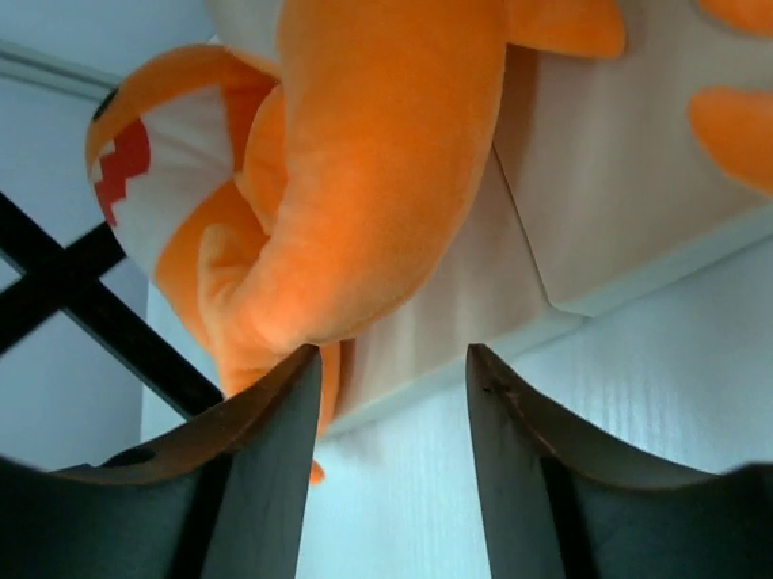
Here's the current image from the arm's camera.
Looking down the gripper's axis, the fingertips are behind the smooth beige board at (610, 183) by 4 cm.
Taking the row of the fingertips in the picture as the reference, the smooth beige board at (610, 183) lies above it.
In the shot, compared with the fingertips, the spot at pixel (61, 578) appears lower.
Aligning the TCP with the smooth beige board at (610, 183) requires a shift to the right.
